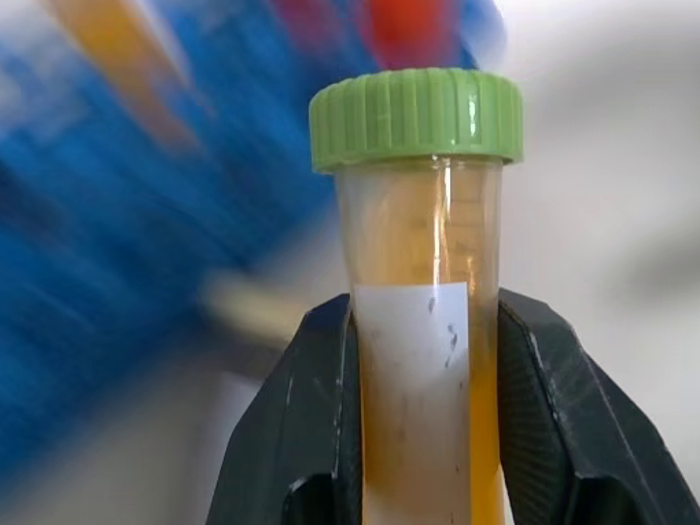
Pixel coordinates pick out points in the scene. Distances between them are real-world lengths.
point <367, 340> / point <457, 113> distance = 0.04 meters
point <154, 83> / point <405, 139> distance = 0.14 meters
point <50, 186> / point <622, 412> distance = 0.18 meters
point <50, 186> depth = 0.18 meters
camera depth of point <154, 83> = 0.19 meters
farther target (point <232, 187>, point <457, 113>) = Point <232, 187>
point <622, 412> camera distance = 0.06 meters
